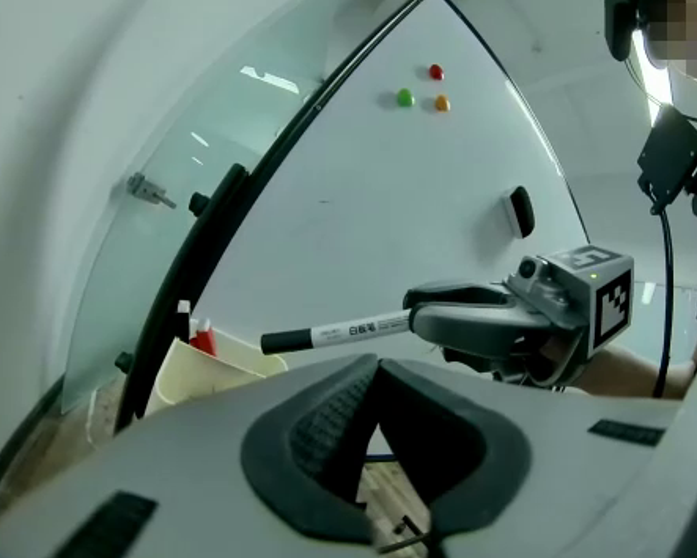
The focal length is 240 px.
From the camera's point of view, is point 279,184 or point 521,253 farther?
point 521,253

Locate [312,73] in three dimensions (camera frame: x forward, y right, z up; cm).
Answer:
(124.5, -29.0, 137.1)

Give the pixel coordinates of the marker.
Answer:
(346, 334)

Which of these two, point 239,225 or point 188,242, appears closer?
point 188,242

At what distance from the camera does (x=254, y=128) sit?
112.1 cm

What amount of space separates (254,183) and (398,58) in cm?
29.0

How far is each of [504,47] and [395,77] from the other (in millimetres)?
2369

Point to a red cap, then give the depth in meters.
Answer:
[202,340], 0.198 meters

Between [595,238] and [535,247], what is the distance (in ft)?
9.461

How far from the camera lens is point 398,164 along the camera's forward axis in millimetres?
297

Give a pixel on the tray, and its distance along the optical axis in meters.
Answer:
(214,374), 0.207 meters

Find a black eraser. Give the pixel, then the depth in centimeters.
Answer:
[521,211], 38.7 centimeters

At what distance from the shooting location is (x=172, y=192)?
0.850 m

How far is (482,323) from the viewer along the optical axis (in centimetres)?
14.2

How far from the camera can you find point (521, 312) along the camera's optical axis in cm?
14.9

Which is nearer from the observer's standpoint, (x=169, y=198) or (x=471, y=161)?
(x=471, y=161)

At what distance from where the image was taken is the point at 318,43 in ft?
3.398

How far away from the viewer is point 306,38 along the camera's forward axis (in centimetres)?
91.5

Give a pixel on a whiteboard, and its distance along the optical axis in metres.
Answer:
(395, 197), 0.306 metres

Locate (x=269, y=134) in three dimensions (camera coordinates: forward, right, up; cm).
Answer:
(132.0, -52.8, 90.0)

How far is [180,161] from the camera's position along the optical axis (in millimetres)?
793

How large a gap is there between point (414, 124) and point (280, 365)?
1.211 feet
